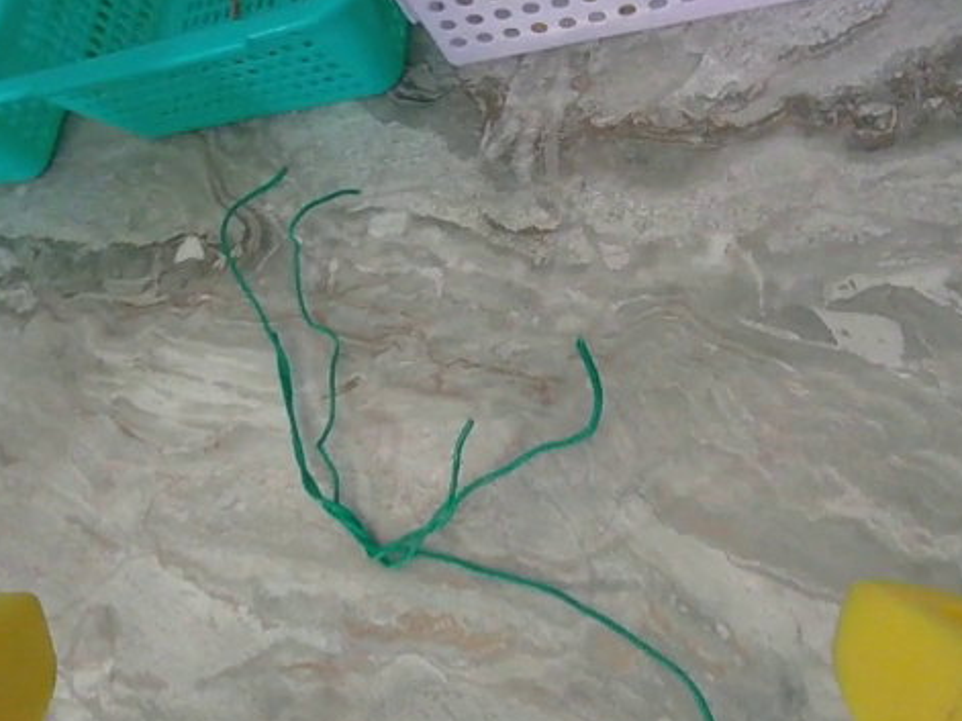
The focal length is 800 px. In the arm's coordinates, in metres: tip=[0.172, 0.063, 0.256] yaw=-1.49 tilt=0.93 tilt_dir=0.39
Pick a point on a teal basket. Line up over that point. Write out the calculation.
Teal basket: at (331, 37)
Where the gripper would land: (694, 658)
Offset right in the picture ≈ -0.120 m
Offset up in the picture ≈ 0.280 m
Picture right, in the arm's axes = (cos(yaw), sin(yaw)) = (cos(-1.49), sin(-1.49)) = (0.081, -0.997)
Picture up, in the arm's axes = (-sin(yaw), cos(yaw)) = (0.997, 0.081)
Move = offset right × picture right + offset up × picture up = -0.120 × (0.081, -0.997) + 0.280 × (0.997, 0.081) = (0.269, 0.142) m
New position = tip + move = (0.172, 0.063) + (0.269, 0.142) = (0.441, 0.205) m
Length of the move = √(0.269² + 0.142²) = 0.304 m
Lined up already (within 0.02 m)? 0.304 ≥ 0.02, so no
